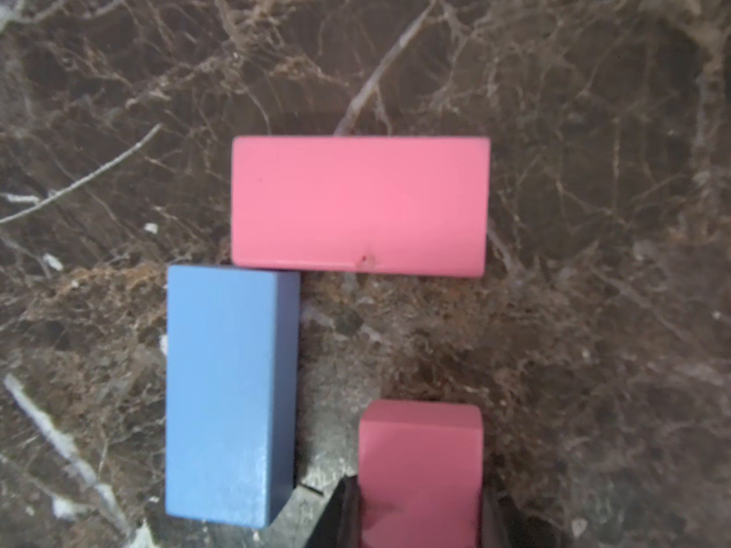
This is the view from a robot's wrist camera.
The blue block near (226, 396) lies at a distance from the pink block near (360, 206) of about 0.055 m.
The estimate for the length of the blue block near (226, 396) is 0.060 m.
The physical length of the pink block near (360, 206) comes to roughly 0.060 m.
